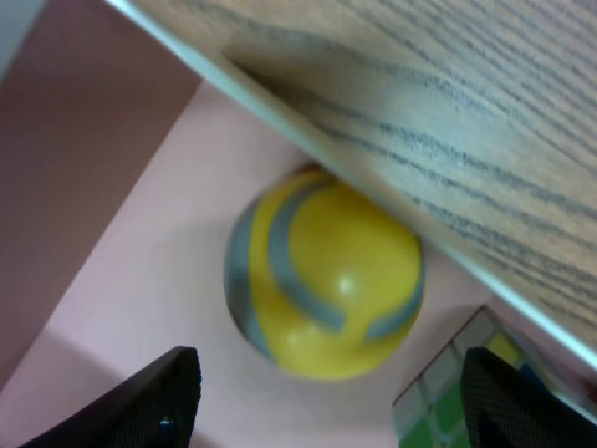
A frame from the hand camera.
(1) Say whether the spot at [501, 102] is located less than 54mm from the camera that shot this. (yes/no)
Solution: No
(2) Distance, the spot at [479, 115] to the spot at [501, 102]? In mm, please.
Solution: About 9mm
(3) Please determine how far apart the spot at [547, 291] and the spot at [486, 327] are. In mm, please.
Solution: About 29mm
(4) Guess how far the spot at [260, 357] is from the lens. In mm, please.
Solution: About 164mm
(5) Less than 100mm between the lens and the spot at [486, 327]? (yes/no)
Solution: No
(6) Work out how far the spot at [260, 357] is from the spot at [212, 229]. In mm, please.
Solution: About 55mm
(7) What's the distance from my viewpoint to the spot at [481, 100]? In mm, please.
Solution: About 136mm
